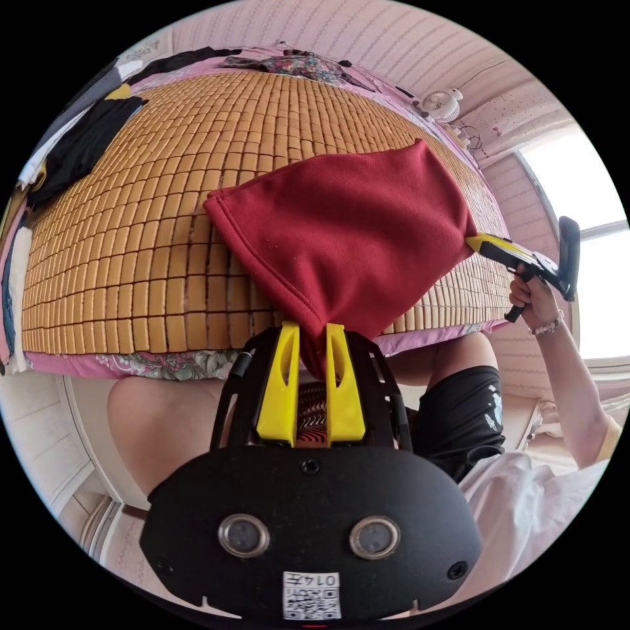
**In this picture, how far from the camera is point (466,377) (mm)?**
307mm

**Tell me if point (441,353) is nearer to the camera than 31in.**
yes

